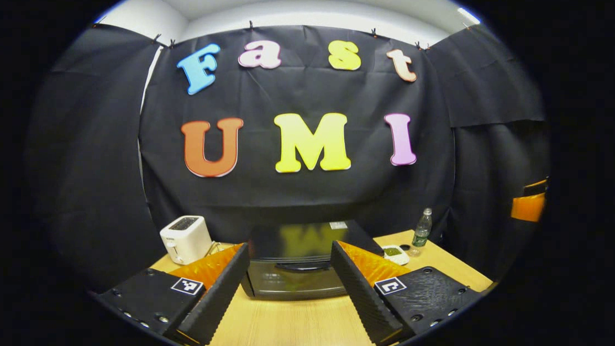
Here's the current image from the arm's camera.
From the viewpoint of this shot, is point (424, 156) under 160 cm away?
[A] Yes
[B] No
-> A
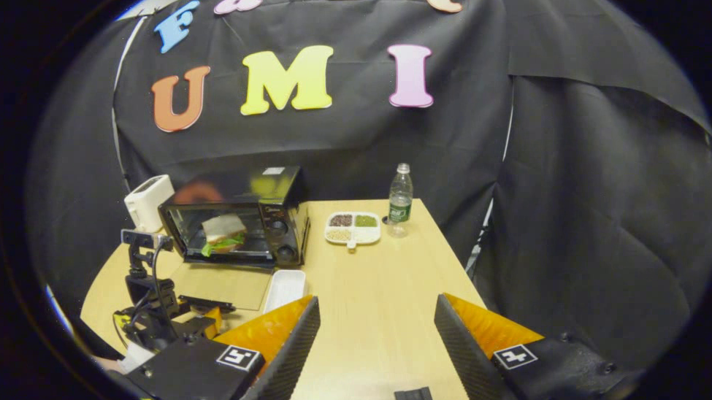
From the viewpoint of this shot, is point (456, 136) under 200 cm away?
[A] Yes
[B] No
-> A
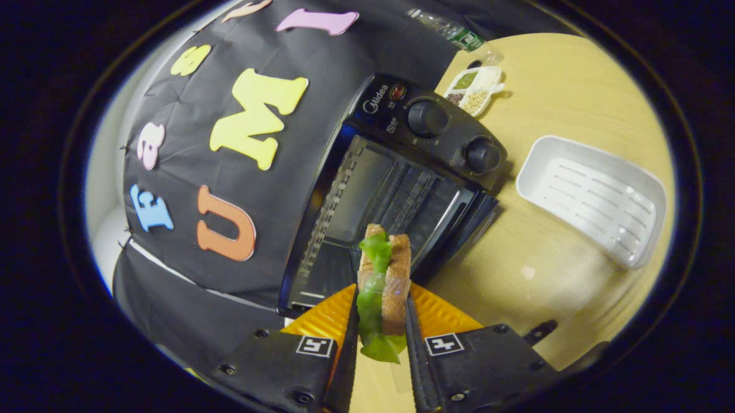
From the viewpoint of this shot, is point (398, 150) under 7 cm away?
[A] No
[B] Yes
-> A
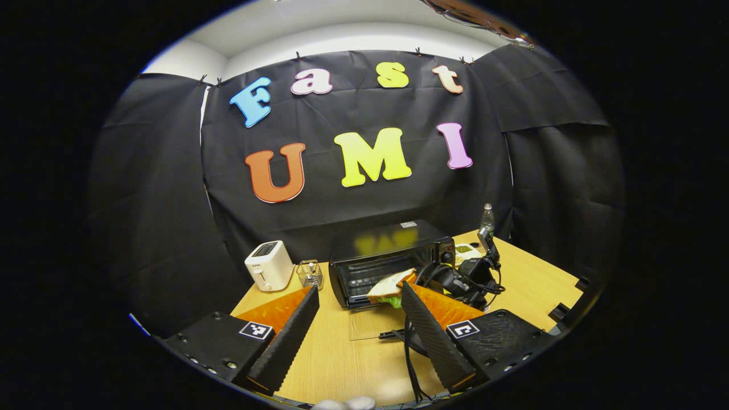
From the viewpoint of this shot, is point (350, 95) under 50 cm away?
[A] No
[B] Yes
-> A
